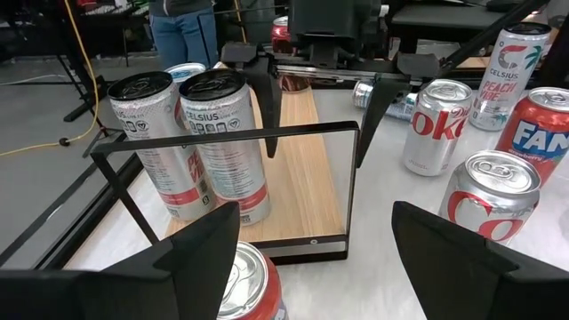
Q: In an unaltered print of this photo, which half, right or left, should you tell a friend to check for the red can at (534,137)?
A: right
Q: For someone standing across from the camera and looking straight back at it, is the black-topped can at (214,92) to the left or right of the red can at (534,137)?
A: right
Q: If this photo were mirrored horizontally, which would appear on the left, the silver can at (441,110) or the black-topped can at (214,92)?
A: the silver can
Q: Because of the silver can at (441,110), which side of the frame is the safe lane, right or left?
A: left
